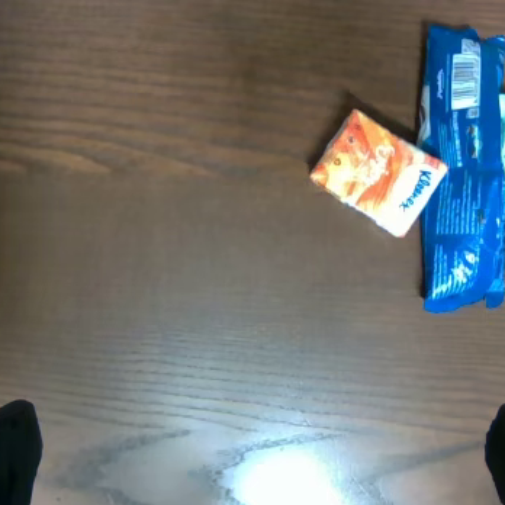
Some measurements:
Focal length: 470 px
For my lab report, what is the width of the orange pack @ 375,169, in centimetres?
5.0 centimetres
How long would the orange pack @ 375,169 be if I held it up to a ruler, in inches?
2.8 inches
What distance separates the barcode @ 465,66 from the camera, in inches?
11.6 inches
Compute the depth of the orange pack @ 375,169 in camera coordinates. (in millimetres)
298 millimetres
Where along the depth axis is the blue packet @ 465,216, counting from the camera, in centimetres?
29.7 centimetres
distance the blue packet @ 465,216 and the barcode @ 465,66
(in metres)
0.095 metres
